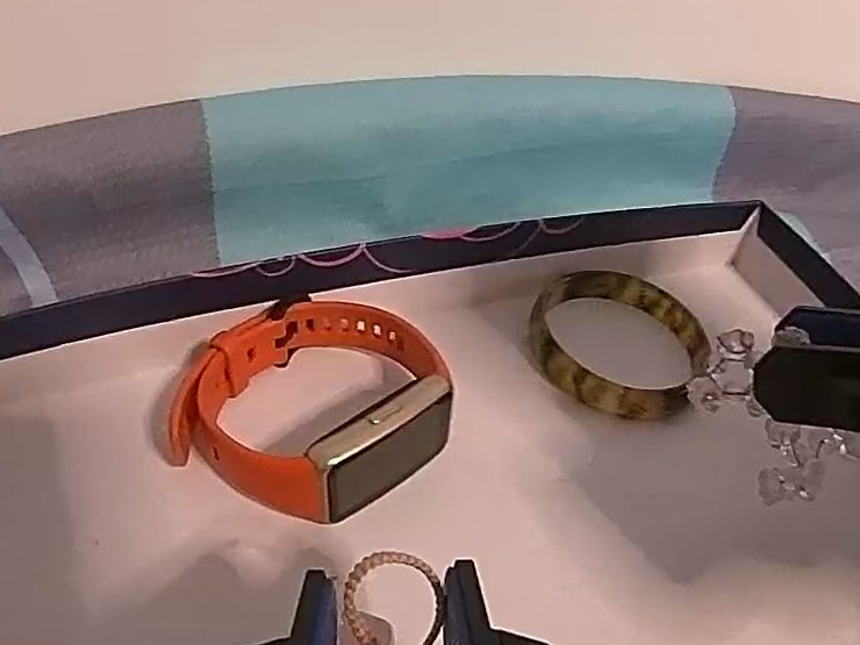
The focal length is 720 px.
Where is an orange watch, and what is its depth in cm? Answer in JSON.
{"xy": [368, 454], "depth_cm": 16.5}
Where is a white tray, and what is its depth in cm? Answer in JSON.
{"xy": [98, 575], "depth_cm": 15.8}
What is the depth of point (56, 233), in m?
0.236
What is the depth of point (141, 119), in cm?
22.9
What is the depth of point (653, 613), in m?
0.164
